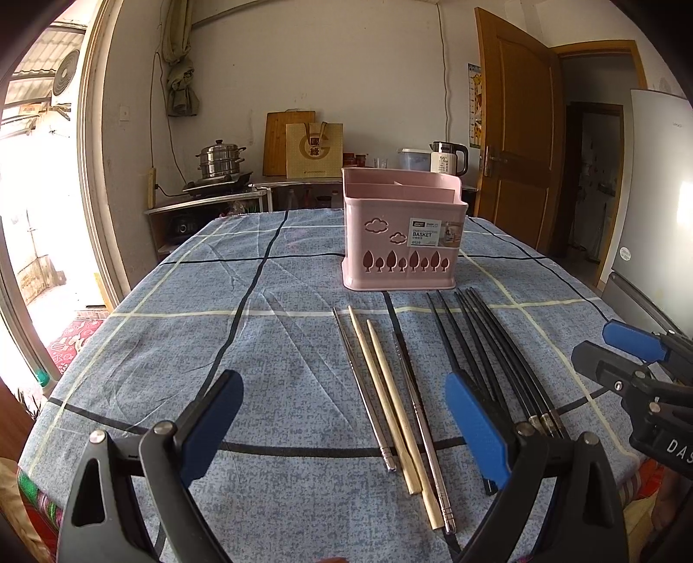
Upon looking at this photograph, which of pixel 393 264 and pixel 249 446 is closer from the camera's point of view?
pixel 249 446

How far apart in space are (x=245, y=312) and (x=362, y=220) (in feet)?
0.525

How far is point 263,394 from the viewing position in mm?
182

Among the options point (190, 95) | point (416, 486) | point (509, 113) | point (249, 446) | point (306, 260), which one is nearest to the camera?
point (416, 486)

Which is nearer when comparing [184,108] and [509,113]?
[509,113]

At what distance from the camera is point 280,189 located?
1.468 metres

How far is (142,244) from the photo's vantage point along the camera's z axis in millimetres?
1127

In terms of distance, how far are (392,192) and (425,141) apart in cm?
156.5

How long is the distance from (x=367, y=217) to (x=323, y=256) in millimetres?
138

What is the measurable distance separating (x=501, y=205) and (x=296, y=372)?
160.1cm

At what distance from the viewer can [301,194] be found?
59.33 inches

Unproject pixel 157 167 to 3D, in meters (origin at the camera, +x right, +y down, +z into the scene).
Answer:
(-1.075, -0.758, 1.131)

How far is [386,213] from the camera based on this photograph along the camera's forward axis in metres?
0.274

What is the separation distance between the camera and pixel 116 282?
3.314ft

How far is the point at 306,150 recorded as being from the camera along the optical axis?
1.259m

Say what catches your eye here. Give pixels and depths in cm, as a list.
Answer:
- checked tablecloth (173, 329): 24.4 cm
- black chopsticks (481, 351): 21.8 cm
- pink basket (401, 236): 28.9 cm
- metal chopsticks (363, 393): 18.4 cm

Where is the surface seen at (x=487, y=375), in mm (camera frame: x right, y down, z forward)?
(122, 65, 194)

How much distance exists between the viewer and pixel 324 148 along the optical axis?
1270mm
